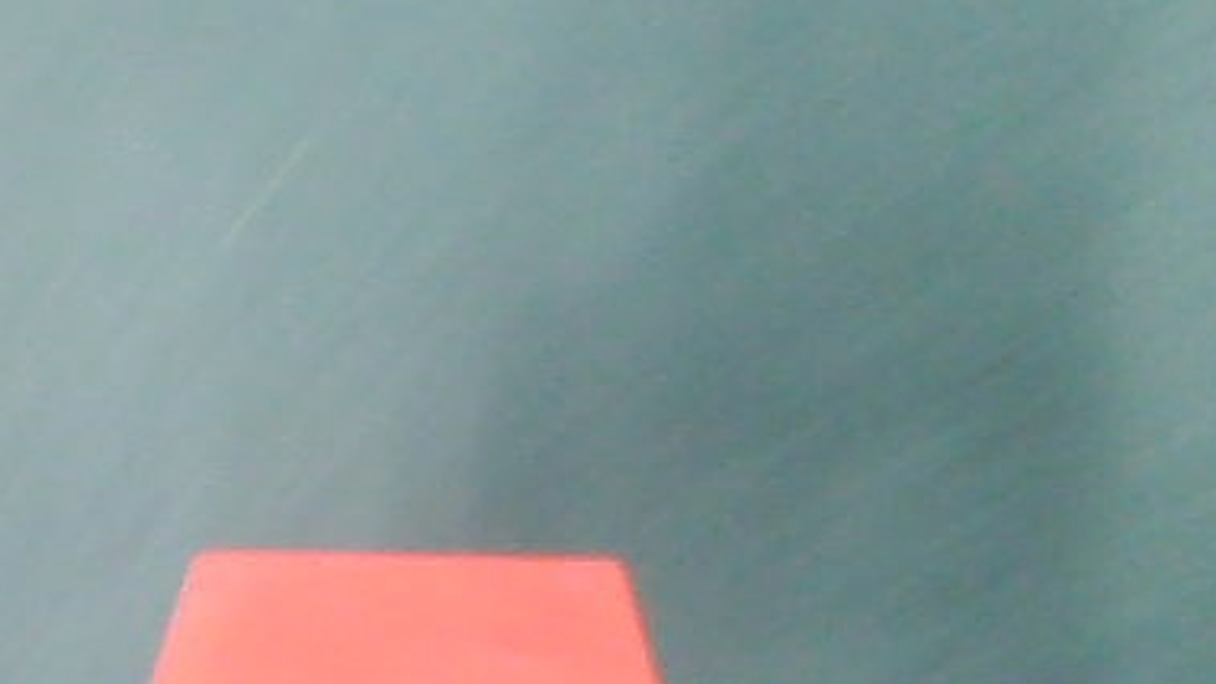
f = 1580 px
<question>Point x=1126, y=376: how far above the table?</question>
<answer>0 millimetres.</answer>
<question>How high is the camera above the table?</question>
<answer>234 millimetres.</answer>
